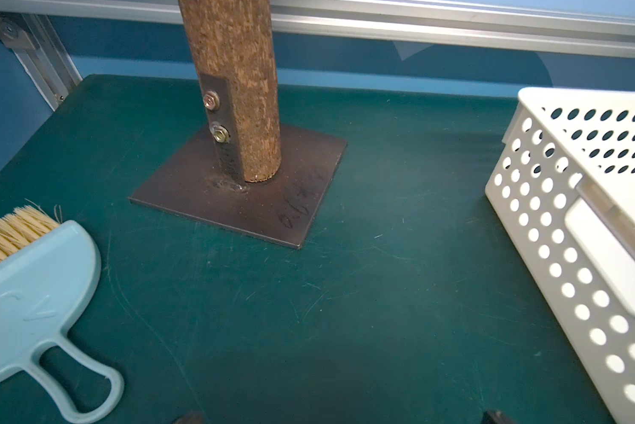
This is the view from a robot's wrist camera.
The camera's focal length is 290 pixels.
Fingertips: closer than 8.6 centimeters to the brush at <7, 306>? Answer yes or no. no
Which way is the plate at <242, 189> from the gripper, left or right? Pretty sure it's left.
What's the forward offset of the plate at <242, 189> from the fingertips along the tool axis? The plate at <242, 189>: 16.8 centimeters.
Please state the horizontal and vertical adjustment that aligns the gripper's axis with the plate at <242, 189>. It's 8.3 centimeters to the left and 2.7 centimeters up in the gripper's frame.
